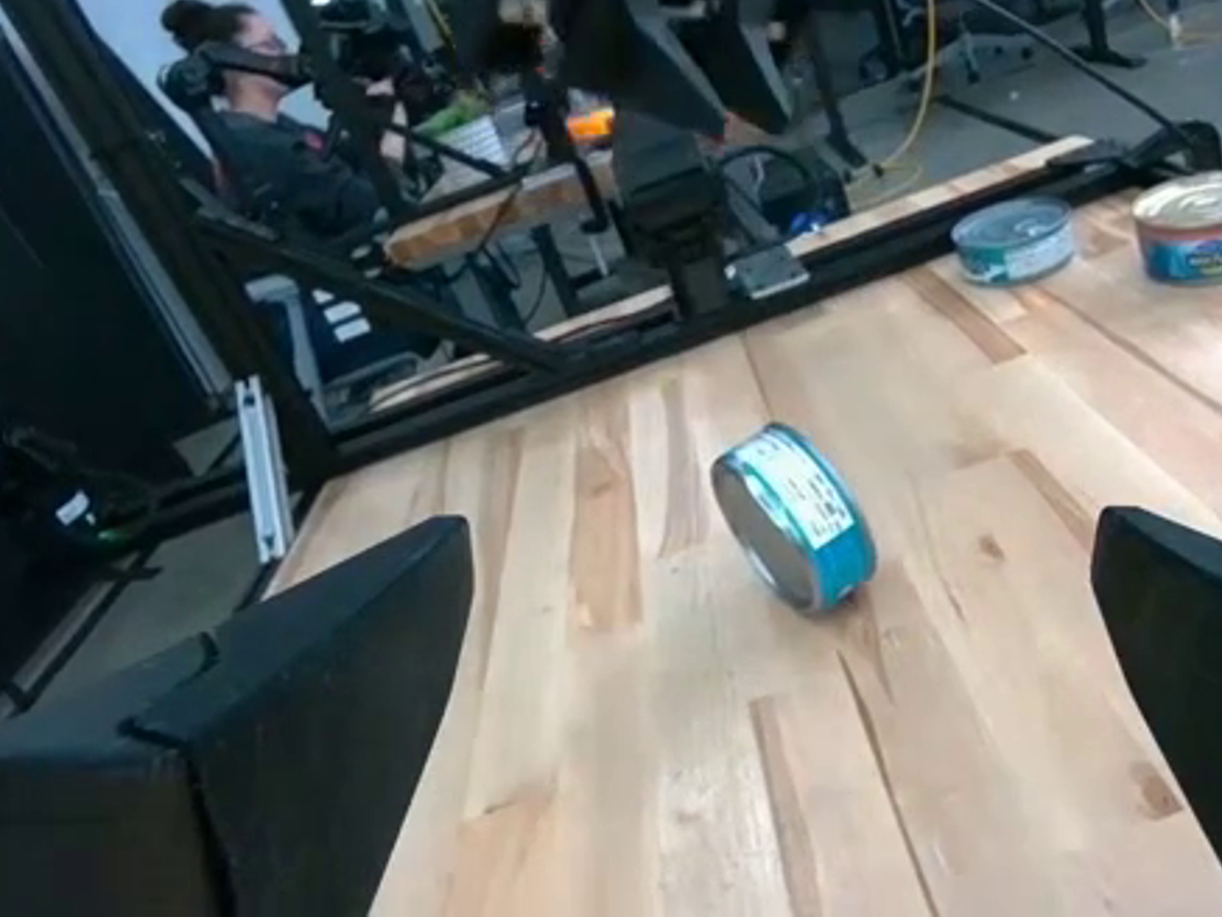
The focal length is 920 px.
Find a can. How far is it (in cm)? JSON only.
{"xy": [784, 496], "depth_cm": 38.5}
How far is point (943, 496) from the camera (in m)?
0.475
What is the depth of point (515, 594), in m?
0.528
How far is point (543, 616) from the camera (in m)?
0.499
